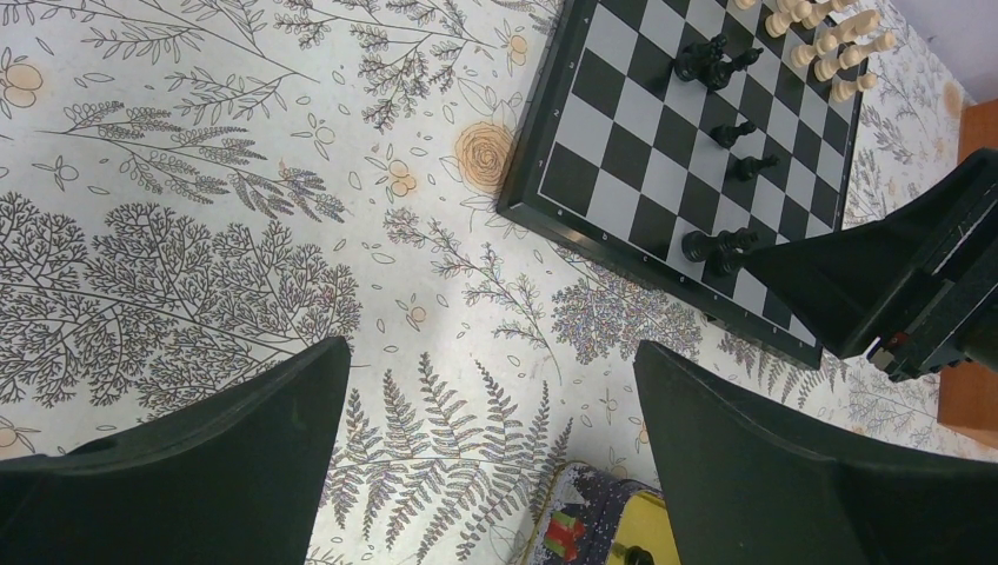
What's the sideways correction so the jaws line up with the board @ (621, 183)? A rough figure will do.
7 centimeters right

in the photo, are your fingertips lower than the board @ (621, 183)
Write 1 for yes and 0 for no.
1

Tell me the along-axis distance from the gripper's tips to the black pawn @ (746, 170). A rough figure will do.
20 centimeters

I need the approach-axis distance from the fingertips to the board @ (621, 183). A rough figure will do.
15 centimeters

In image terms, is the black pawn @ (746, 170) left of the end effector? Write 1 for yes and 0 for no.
0

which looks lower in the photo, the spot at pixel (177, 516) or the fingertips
the spot at pixel (177, 516)

